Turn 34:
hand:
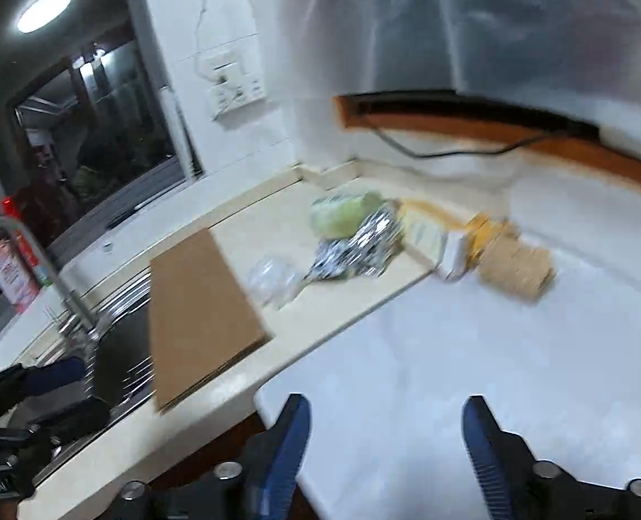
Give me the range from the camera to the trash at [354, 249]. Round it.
~43 centimetres
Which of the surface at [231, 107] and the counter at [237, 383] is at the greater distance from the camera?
the surface at [231, 107]
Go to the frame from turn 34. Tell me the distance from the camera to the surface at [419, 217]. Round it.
~42 centimetres
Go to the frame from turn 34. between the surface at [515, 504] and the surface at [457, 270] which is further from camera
the surface at [457, 270]
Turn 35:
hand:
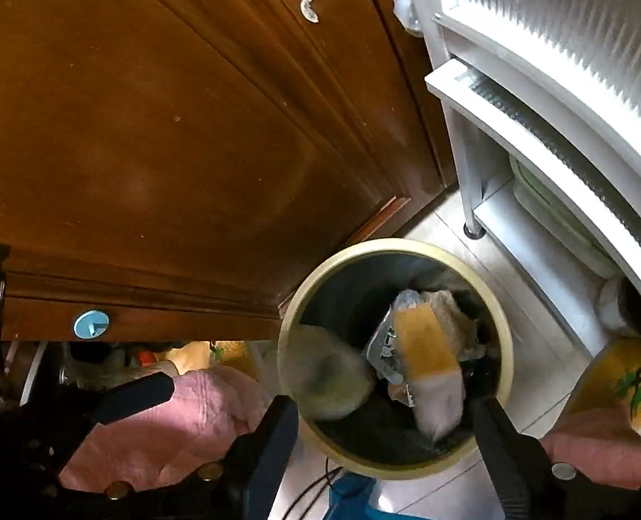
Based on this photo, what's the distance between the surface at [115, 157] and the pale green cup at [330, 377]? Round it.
~35 centimetres
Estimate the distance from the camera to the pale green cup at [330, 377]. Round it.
~42 centimetres
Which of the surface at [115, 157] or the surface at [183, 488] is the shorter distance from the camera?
the surface at [183, 488]
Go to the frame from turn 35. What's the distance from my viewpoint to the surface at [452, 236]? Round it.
~54 centimetres
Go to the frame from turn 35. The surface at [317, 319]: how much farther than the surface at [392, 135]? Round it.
~8 centimetres
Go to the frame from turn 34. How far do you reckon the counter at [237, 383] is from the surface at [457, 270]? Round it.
~28 centimetres
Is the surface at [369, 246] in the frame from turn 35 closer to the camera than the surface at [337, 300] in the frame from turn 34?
yep
